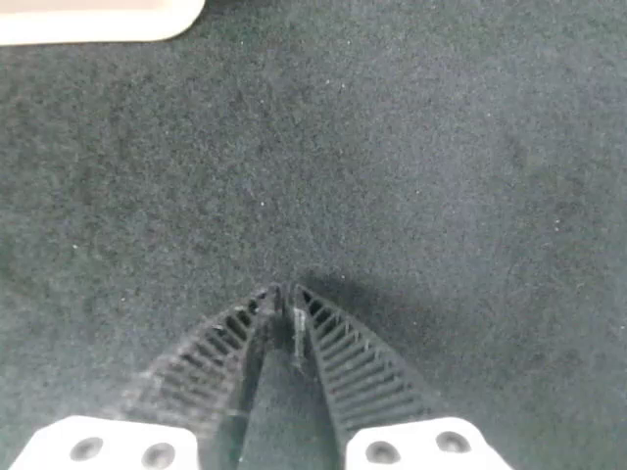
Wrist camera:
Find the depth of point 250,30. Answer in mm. About 133 millimetres
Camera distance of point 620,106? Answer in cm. About 14.3 centimetres
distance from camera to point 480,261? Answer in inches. About 5.5 inches
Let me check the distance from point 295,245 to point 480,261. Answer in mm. About 58 millimetres
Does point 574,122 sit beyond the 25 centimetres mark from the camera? Nope
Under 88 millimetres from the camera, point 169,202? Nope
